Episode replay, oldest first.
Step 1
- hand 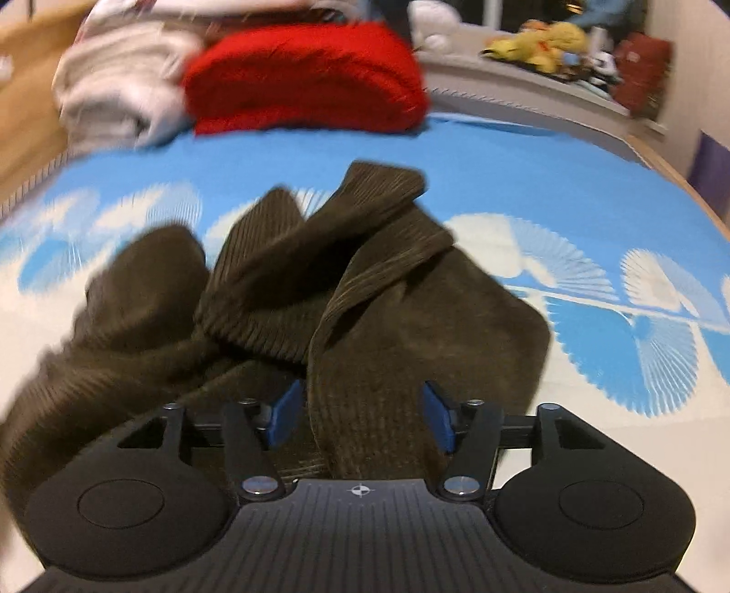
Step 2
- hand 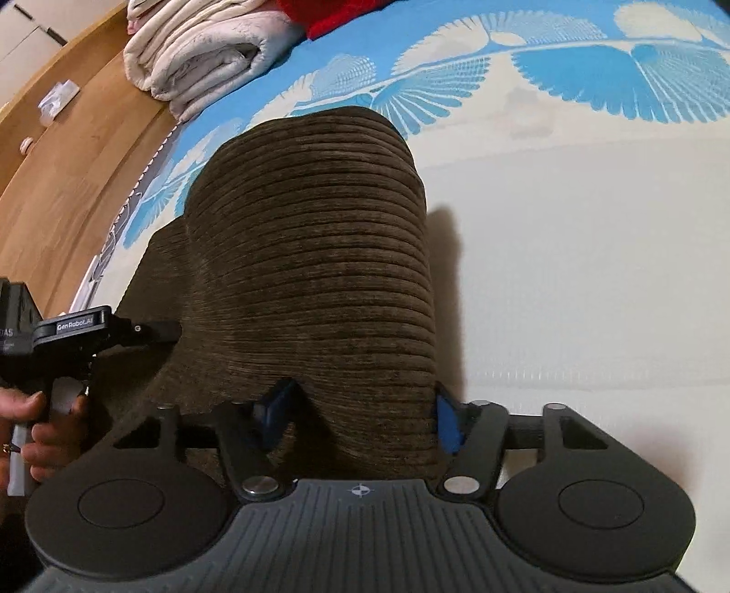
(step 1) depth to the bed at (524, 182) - 21.5 inches
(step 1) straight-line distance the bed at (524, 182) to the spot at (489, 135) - 9.3 inches
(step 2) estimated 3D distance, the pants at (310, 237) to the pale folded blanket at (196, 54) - 37.1 inches
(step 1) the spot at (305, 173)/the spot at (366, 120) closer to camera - the spot at (305, 173)
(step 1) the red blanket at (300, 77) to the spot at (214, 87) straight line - 8.2 inches
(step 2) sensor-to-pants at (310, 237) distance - 5.2 inches
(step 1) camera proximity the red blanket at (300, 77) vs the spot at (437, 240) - the spot at (437, 240)
